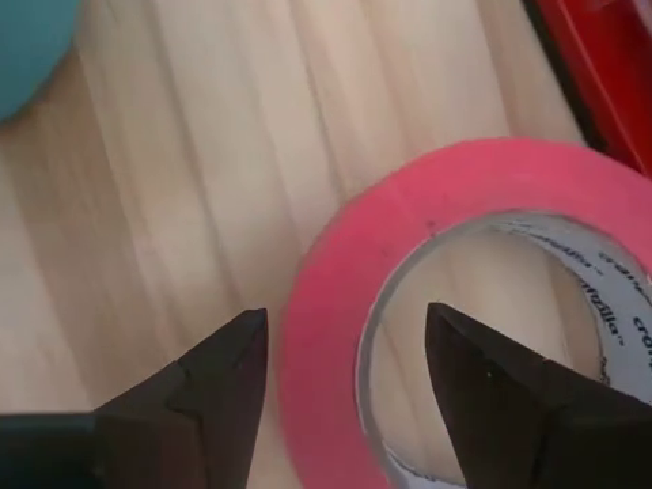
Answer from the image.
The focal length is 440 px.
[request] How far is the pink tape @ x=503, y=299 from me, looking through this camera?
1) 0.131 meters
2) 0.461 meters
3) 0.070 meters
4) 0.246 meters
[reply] 1
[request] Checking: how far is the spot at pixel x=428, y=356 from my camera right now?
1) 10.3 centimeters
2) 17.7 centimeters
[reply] 1
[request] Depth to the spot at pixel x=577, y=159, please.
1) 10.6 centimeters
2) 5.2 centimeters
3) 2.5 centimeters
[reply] 1
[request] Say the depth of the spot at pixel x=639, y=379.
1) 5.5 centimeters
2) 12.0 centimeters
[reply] 2
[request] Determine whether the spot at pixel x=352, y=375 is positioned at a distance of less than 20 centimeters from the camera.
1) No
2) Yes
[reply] 2
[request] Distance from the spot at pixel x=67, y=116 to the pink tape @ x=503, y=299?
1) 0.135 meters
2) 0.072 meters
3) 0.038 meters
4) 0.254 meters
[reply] 1
